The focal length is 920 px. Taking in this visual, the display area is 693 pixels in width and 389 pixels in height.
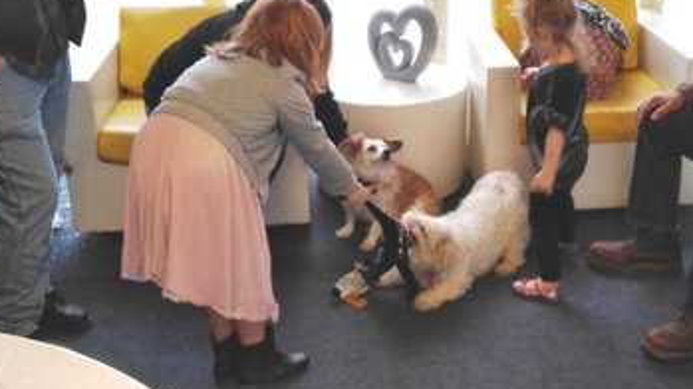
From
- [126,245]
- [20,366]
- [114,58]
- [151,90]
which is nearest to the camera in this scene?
[20,366]

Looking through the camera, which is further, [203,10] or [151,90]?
[203,10]

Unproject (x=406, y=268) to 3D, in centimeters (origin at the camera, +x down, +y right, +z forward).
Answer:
(23, 18, 277)

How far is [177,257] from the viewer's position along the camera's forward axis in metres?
2.19

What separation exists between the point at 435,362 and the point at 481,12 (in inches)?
71.7

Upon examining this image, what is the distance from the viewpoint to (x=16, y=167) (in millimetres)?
2399

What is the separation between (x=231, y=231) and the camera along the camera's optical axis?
7.21 feet

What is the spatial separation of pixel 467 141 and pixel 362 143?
26.8 inches

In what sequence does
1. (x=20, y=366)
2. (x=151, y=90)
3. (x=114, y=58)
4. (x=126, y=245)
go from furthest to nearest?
(x=114, y=58) → (x=151, y=90) → (x=126, y=245) → (x=20, y=366)

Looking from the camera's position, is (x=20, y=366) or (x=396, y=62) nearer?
(x=20, y=366)

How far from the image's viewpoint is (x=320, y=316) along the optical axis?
9.12ft

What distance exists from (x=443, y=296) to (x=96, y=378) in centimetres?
162

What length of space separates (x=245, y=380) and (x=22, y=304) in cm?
65

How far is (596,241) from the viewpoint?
3.17 metres

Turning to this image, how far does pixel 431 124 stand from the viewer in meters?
3.29

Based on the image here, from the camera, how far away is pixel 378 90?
11.1 feet

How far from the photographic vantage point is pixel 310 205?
3550 mm

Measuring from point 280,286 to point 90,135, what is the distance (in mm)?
808

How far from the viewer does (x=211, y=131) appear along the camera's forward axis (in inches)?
85.1

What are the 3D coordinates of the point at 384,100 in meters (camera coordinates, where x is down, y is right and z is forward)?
(-0.34, 0.14, 3.28)

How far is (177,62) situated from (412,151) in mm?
937

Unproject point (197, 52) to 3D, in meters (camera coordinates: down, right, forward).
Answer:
(-0.42, -0.44, 2.76)
